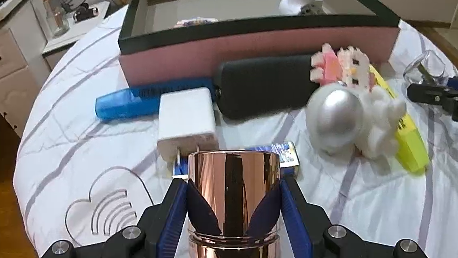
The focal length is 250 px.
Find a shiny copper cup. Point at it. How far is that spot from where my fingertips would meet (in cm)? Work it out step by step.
Where the fingertips would meet: pixel (231, 185), depth ≈ 13.1 cm
Shiny copper cup: pixel (234, 189), depth ≈ 9.5 cm
Ahead = object depth − fingertip depth = 9.5 − 13.1 = -3.6 cm
Right of the fingertips ≈ 0.1 cm
Down from the fingertips ≈ -0.8 cm
Total distance = √(ahead² + right² + down²) = √((-3.6)² + 0.1² + (-0.8)²) = 3.7 cm
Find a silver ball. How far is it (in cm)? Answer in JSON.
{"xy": [335, 112], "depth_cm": 15.0}
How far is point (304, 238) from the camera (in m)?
0.072
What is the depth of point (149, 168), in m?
0.160
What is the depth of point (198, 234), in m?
0.098
